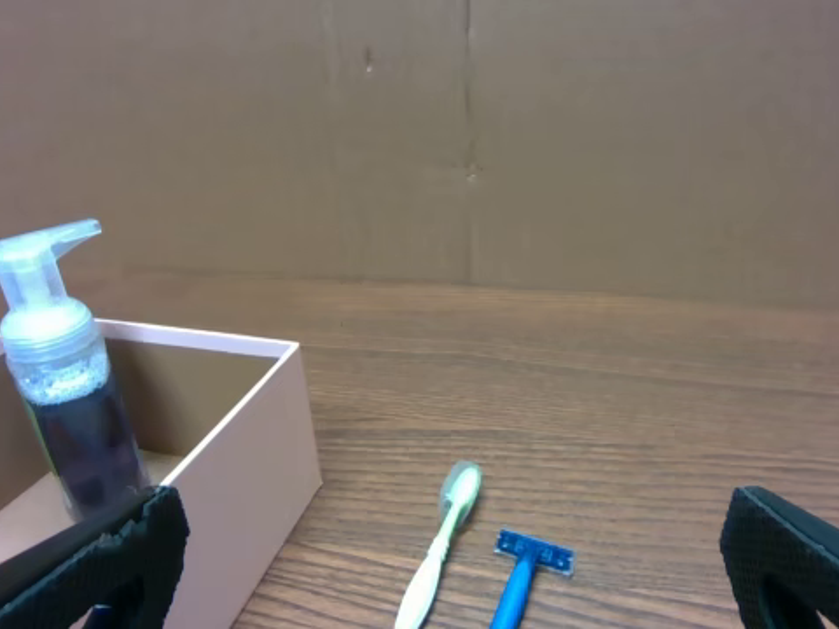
### Right or left: which direction should I push the box at (212, 385) to widen its gap from the photo's centre line?
(A) right
(B) left
B

### Between the bottle at (56, 357) and the image centre, which has the larger pixel x-coordinate, the object or the centre?
(A) the object
(B) the centre
B

### For a person standing where the camera is and facing the same way, which hand, left or right, is nearer to the box at (212, 385)?
(A) left
(B) right
A

### Suppose a robot labels objects in order along a horizontal pass, and the bottle at (56, 357) gets an earlier label than the green toothbrush at (464, 479). Did it start at the right or left?
(A) left
(B) right
A

### Reading the picture downward from its upper edge, which comes last, the bottle at (56, 357) or the blue razor at (533, 552)?
(A) the blue razor
(B) the bottle
A

### After mirroring the image top-to-bottom, on which side of the gripper, left or right, would the blue razor at (533, 552) sit?
(A) left
(B) right
B

